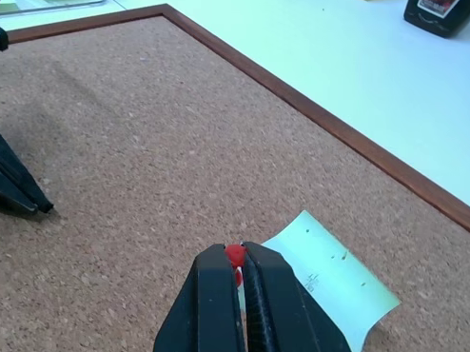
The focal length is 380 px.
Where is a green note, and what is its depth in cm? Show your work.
Position in the image: (356, 300)
Endpoints: (291, 222), (373, 325)
Span in the image = √((373 - 291)² + (325 - 222)²) = 132 px
Physical span ≈ 5.3 cm
Depth = focal length × physical span / span in the image = 380 × 5.3 / 132 = 15.3 cm
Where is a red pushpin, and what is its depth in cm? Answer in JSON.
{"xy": [235, 252], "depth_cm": 9.4}
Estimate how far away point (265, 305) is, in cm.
7.2
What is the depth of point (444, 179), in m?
0.244
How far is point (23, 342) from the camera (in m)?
0.141
